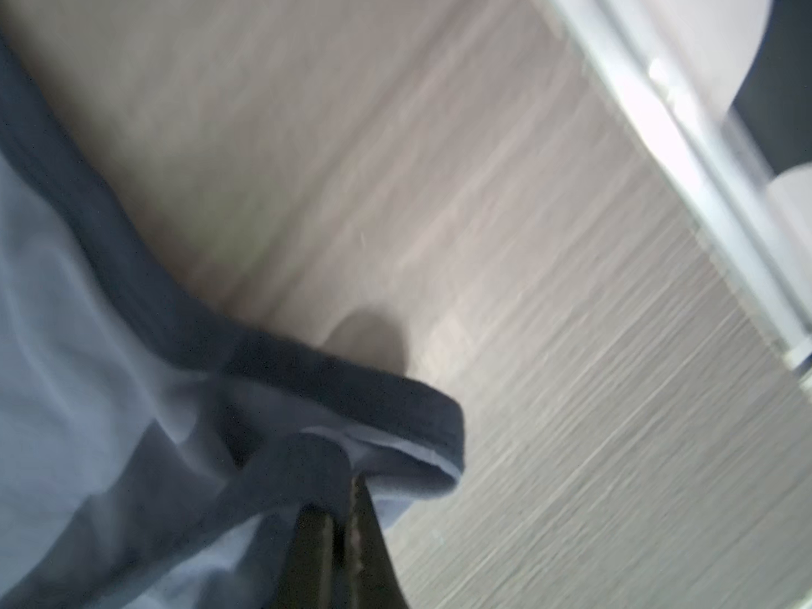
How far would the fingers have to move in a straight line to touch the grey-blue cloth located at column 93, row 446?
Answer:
approx. 8 centimetres
